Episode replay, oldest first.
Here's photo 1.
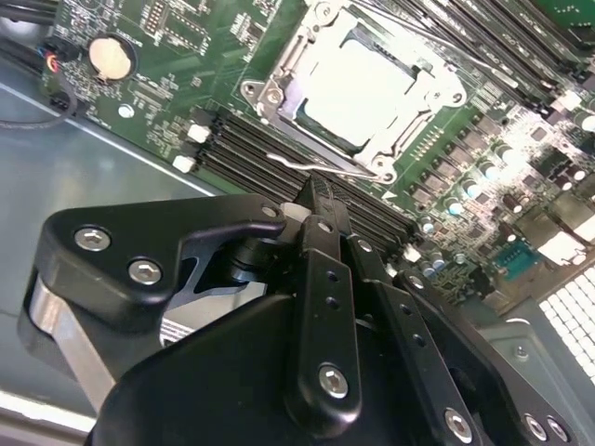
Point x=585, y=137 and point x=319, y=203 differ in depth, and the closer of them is point x=319, y=203.
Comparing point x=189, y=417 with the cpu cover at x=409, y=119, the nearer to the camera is point x=189, y=417.
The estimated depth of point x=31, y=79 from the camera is 201 millimetres.
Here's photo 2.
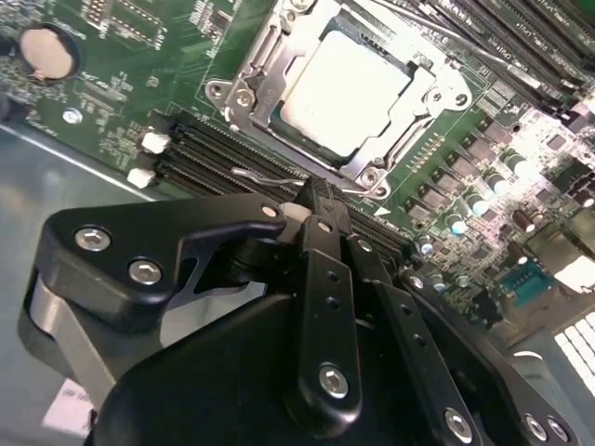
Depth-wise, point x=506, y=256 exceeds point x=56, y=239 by 146 millimetres.
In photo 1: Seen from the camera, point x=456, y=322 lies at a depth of 106 millimetres.
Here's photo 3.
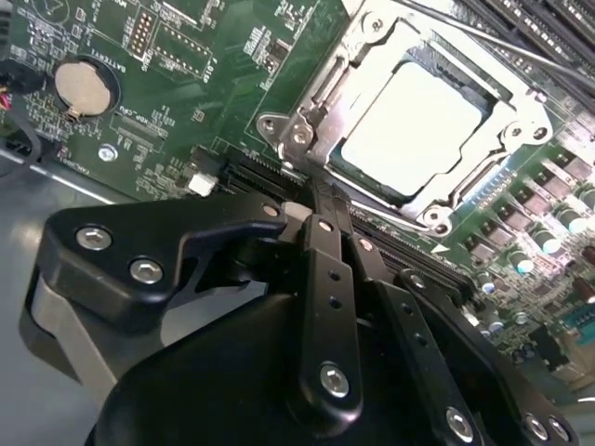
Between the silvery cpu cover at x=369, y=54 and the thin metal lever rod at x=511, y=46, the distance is 51 millimetres.
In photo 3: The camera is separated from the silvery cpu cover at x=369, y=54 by 126 millimetres.
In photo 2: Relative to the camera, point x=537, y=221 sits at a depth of 195 millimetres.
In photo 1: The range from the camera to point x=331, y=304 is 84 millimetres.
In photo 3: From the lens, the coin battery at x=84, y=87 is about 135 millimetres away.
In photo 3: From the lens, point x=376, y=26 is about 122 millimetres away.
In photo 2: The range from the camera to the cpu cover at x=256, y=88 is 158 millimetres.
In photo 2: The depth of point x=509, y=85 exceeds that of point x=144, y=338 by 89 millimetres.
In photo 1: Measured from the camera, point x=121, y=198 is 219 millimetres away.
